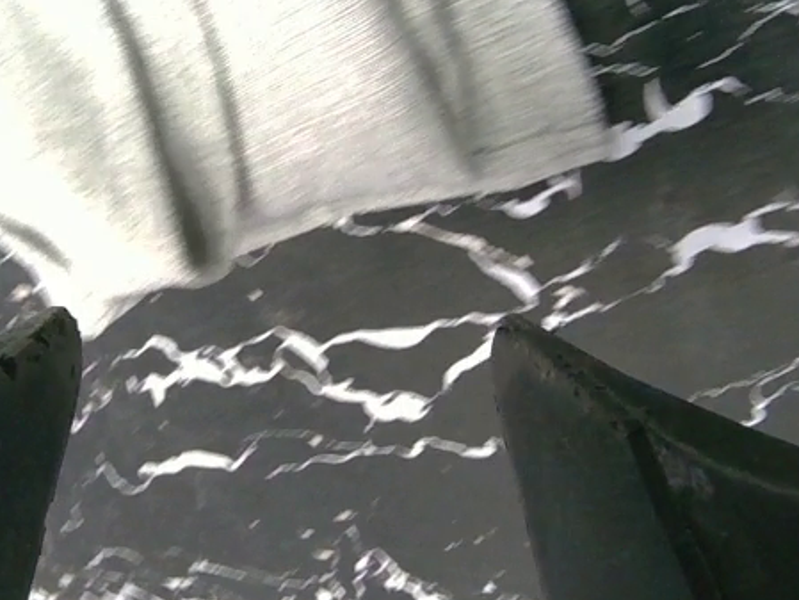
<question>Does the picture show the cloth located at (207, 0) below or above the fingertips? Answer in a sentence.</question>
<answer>In the picture, the cloth located at (207, 0) is above the fingertips.</answer>
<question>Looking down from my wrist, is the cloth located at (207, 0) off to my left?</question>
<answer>Yes</answer>
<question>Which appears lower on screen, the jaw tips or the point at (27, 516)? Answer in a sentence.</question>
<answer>The point at (27, 516) is lower in the photo.</answer>
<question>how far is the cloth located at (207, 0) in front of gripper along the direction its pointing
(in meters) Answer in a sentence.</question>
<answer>The approach depth from the fingertips to the cloth located at (207, 0) is about 0.081 meters.</answer>
